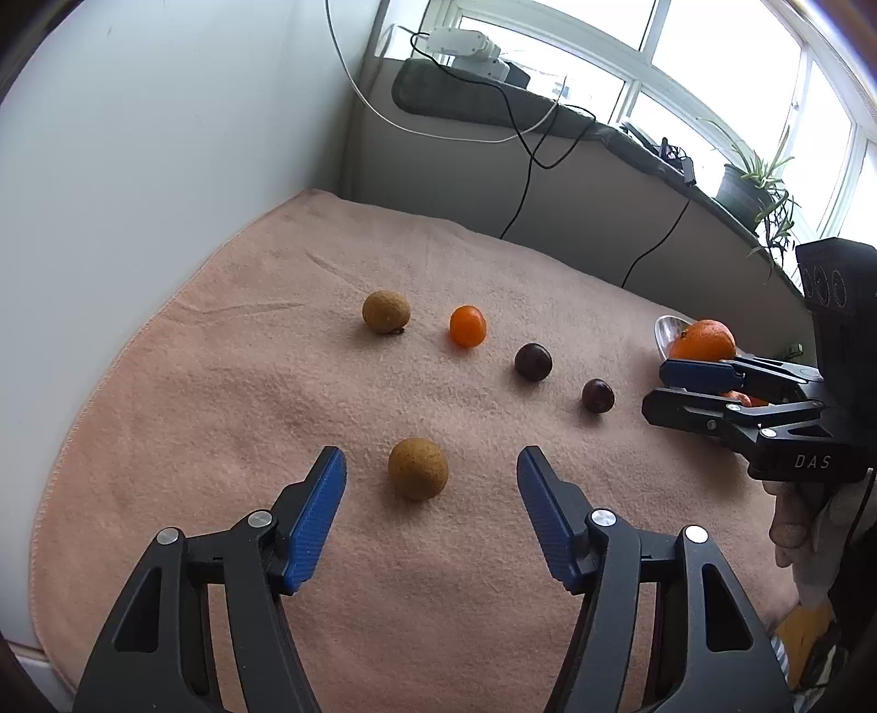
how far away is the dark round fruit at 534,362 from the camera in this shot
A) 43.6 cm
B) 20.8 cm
B
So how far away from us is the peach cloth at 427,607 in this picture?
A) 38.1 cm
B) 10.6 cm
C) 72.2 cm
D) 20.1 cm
B
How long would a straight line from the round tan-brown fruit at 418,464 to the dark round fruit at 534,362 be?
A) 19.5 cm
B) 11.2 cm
B
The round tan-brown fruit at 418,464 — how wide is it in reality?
2.5 cm.
